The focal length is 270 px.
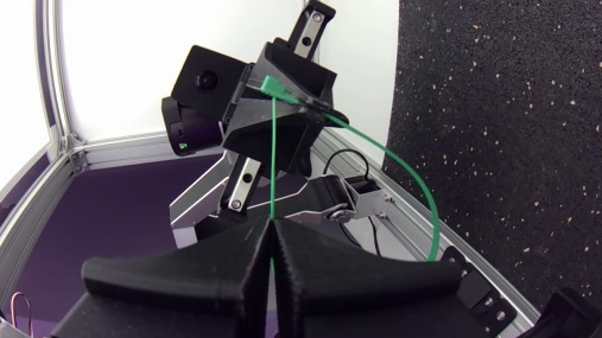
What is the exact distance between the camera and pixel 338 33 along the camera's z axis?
0.605m

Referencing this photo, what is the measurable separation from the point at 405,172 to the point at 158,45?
26.42 inches

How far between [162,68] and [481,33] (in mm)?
721

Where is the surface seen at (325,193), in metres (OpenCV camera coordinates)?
(0.043, 0.043, 0.460)

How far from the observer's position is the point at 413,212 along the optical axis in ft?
1.389

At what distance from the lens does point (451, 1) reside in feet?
0.919

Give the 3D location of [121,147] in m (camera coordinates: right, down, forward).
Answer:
(-0.506, -0.054, 0.642)

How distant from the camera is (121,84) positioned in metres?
0.599

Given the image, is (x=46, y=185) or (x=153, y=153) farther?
(x=153, y=153)

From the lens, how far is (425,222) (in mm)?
396

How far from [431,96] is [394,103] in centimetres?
9.2

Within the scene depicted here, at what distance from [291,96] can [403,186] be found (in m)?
0.433

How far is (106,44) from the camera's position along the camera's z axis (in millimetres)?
530

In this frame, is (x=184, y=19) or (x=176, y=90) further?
(x=184, y=19)

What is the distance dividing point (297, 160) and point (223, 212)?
6.4 centimetres

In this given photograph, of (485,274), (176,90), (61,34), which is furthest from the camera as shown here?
(61,34)

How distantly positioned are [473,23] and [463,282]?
1.115ft

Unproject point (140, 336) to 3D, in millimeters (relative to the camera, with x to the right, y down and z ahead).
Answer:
(-24, 27, 30)

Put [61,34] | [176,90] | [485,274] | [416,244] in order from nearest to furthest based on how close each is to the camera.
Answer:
[176,90]
[485,274]
[416,244]
[61,34]

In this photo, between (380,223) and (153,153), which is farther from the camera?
(153,153)

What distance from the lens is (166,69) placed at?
63.2 cm

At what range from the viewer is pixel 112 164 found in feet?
2.132

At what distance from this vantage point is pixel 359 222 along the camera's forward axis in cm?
66.3
